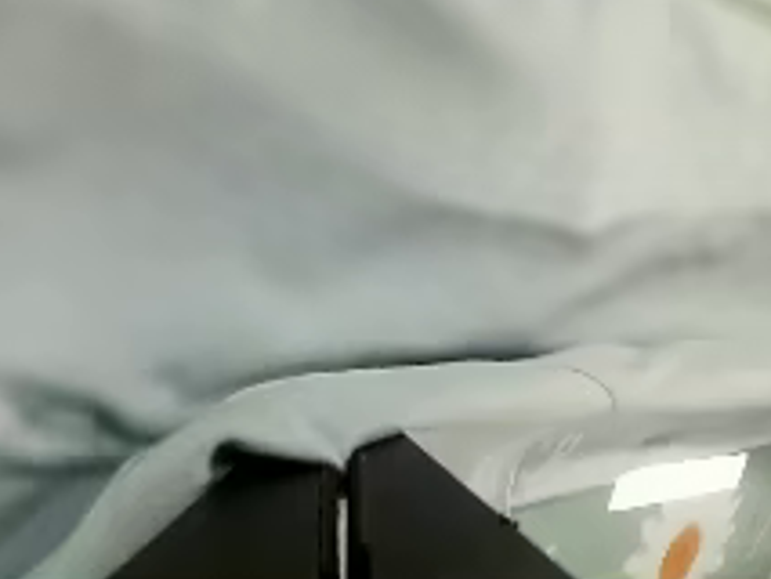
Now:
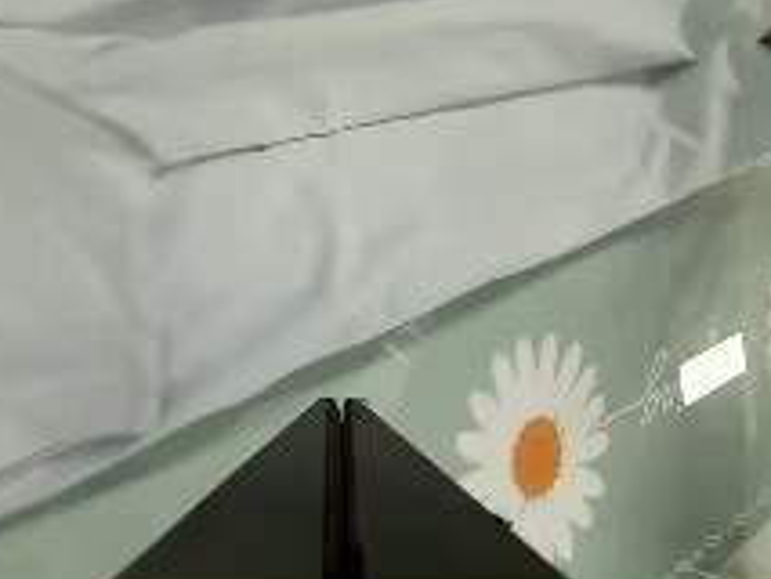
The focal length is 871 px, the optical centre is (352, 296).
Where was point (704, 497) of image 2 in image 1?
out of view
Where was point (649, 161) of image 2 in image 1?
out of view
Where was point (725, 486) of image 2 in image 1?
out of view
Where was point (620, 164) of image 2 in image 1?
out of view
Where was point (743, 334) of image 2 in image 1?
out of view
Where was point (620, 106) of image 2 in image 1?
out of view
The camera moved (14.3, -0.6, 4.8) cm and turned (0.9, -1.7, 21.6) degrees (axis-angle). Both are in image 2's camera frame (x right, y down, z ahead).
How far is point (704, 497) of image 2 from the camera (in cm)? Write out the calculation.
Match in image 1: out of view, so can't triangulate
Depth by eye ≈ 53.3 cm
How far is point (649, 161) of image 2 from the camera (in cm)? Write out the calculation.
Match in image 1: out of view, so can't triangulate
Depth by eye ≈ 47.2 cm
